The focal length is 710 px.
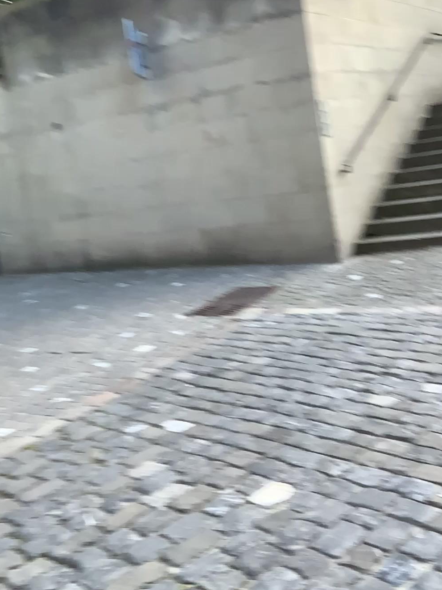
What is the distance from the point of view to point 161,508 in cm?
277

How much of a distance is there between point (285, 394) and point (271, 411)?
22 centimetres

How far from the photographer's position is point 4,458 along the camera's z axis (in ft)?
11.7

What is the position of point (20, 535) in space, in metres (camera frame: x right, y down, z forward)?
(-0.76, 0.91, 2.77)

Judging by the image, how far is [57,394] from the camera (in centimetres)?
444

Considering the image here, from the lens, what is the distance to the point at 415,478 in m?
2.63

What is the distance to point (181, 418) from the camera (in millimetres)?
3723

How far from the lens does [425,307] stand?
16.2 ft

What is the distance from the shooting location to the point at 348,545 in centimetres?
229

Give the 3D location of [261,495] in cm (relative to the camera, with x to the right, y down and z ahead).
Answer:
(16, 76, 273)

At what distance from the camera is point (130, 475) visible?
3121mm

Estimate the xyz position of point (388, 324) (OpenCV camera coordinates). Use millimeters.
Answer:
(1107, 195, 4684)

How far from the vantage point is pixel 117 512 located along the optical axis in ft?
9.20
